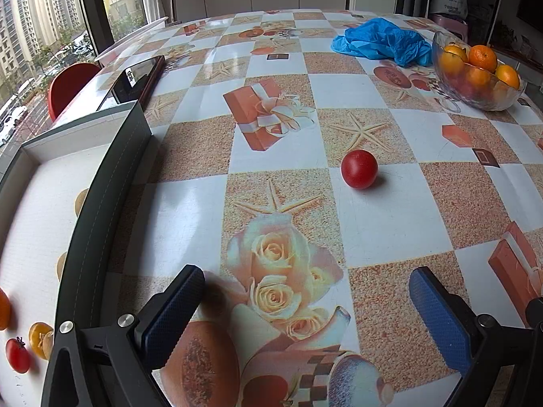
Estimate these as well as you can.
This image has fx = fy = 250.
- If a caption for this image read 'the red tomato at (359,168) is on the left, the orange at (481,56) is on the right', would the caption contain an error?
- no
- If the orange at (481,56) started tipping sideways toward the red tomato at (359,168), which side of the orange at (481,56), left or right as the camera sees it, would need a brace?
- left
- Moving at the same steady speed straight from the camera, which could the gripper reach first, the orange at (481,56) or the red tomato at (359,168)?
- the red tomato
